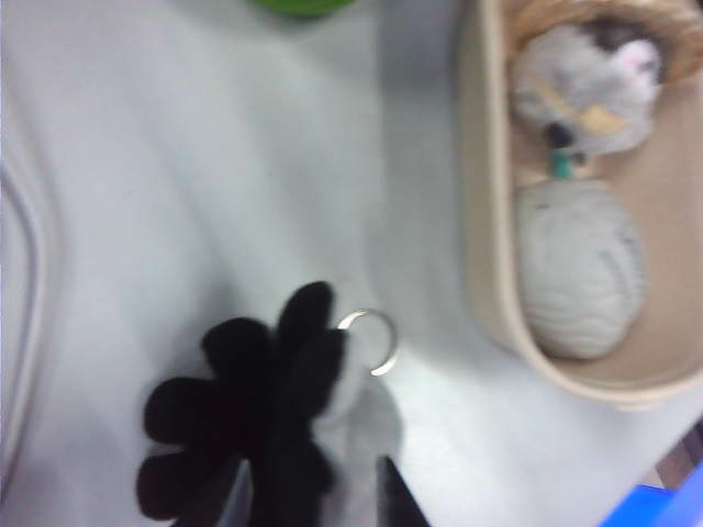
Distance from the fingertips to the foam brain ball at pixel (579, 251): 12.5 centimeters.
The left-right offset of the hatted plush toy at pixel (594, 60) with respect to the end effector is 9.3 centimeters right.
The gripper's remaining advance to be level with the hatted plush toy at pixel (594, 60) is 13.2 centimeters.
